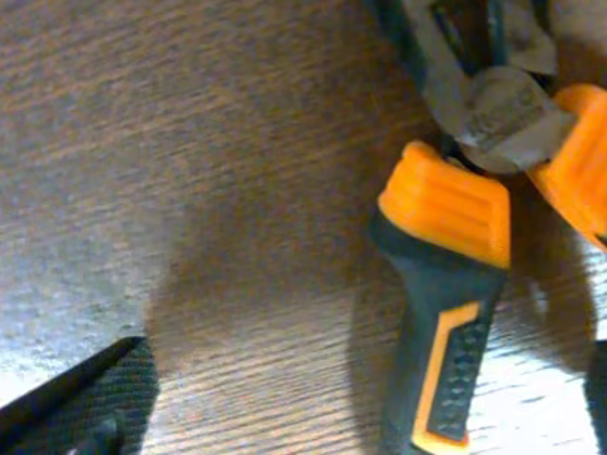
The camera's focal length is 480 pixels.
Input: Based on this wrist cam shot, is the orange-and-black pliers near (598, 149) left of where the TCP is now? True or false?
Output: false
